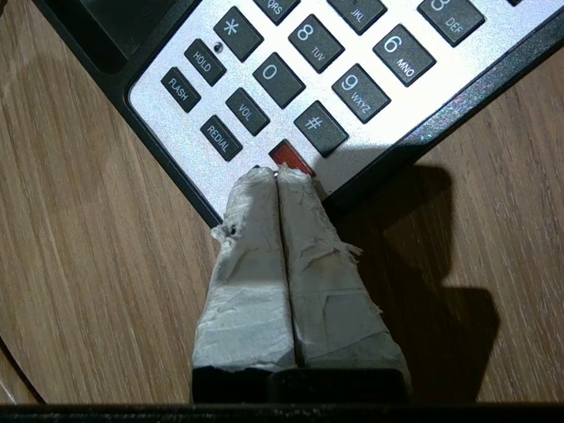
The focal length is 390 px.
How much jaw opening does the grey keys at pixel (319,45) require? (Unit: metres) Leave out the unit. Answer: 0.01
I want to know how far the grey keys at pixel (319,45) is from the red key at pixel (291,158). (Unit: metres) Leave out the unit. Answer: 0.03
For this image, determine the depth of the grey keys at pixel (319,45). (Unit: metres) Leave out the unit. Answer: 0.12
